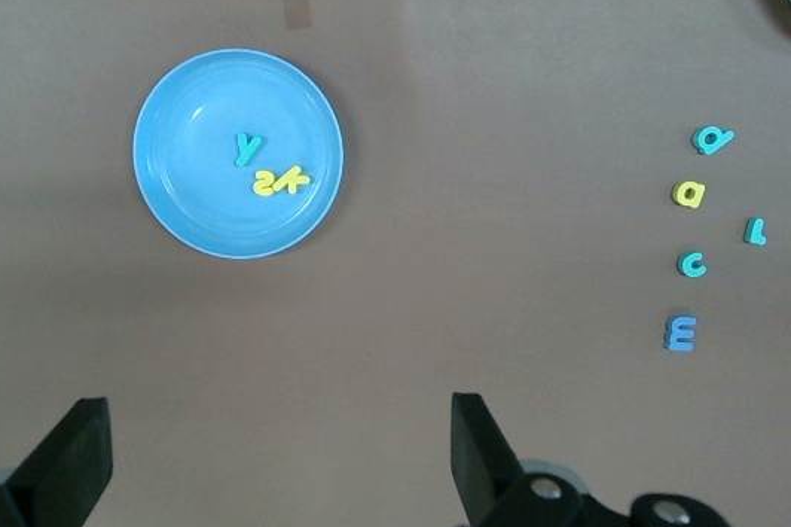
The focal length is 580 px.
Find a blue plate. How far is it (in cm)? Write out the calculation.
Pixel: (220, 96)
Edges: (163, 78), (312, 228)
Apparent size = sqrt((312 - 163)^2 + (228 - 78)^2) = 211 px
Physical size ≈ 19.7 cm
Depth = focal length * physical size / apparent size = 580 * 19.7 / 211 = 54.2 cm
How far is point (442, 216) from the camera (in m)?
0.571
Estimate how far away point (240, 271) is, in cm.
58.3
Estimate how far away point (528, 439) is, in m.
0.606
